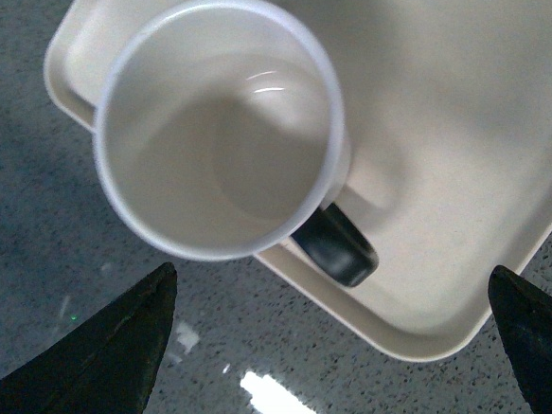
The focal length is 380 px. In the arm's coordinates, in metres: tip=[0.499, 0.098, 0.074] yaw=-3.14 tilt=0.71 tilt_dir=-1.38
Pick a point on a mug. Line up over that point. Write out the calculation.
Mug: pixel (222, 148)
Going straight down, the gripper lands at: (339, 270)
Offset right in the picture ~ -0.070 m
Offset up in the picture ~ 0.065 m
Picture right, in the arm's axes = (cos(yaw), sin(yaw)) = (cos(-3.14), sin(-3.14)) = (-1.000, -0.002)
Picture up, in the arm's axes = (-sin(yaw), cos(yaw)) = (0.002, -1.000)
Move = offset right * picture right + offset up * picture up = -0.070 * (-1.000, -0.002) + 0.065 * (0.002, -1.000) = (0.070, -0.065) m
Goal = tip + move = (0.499, 0.098) + (0.070, -0.065) = (0.569, 0.033) m
Length of the move = sqrt(0.070**2 + (-0.065)**2) = 0.096 m
Lined up already (within 0.02 m)? 0.096 >= 0.02, so no
